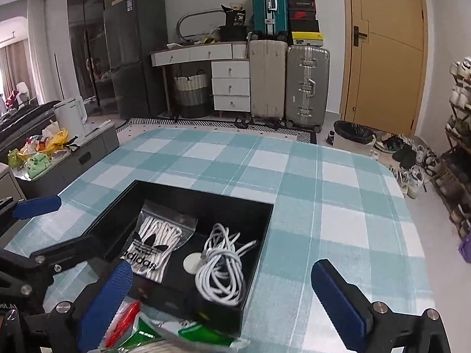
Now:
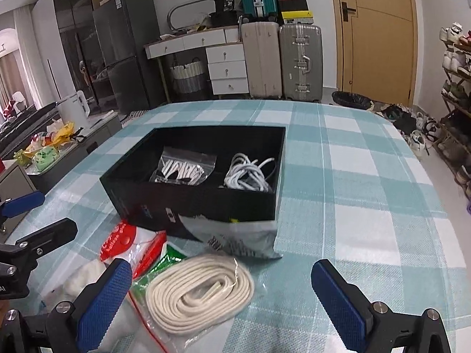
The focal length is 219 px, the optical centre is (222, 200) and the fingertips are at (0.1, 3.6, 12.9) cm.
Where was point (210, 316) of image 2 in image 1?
out of view
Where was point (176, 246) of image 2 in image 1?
[148, 319]
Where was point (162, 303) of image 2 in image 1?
out of view
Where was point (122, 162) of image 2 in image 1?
[96, 224]
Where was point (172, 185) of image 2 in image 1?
[141, 277]
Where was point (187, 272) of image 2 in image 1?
out of view
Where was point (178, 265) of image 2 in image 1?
[147, 345]
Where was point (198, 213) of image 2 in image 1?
[169, 301]
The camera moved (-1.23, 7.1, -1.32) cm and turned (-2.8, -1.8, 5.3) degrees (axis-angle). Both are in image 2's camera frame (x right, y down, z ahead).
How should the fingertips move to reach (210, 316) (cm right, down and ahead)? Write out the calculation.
Same point in image 1: out of view, so can't triangulate
Depth ≈ 14.4 cm
Right of the camera ≈ -0.9 cm
Down from the camera ≈ 8.4 cm
Offset = (right, down, depth) - fingertips = (-0.9, 8.4, 14.4) - (0.1, 3.6, 12.9) = (-1.0, 4.8, 1.5) cm
Would closing now pinch that exact spot? no
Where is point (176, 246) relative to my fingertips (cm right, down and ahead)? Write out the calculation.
Same point in image 1: (148, 319)
Lens distortion: too large to triangulate
Depth ≈ 21.1 cm
Right of the camera ≈ -4.6 cm
Down from the camera ≈ 4.6 cm
Offset = (right, down, depth) - fingertips = (-4.6, 4.6, 21.1) - (0.1, 3.6, 12.9) = (-4.7, 1.0, 8.2) cm
Would closing now pinch that exact spot? no
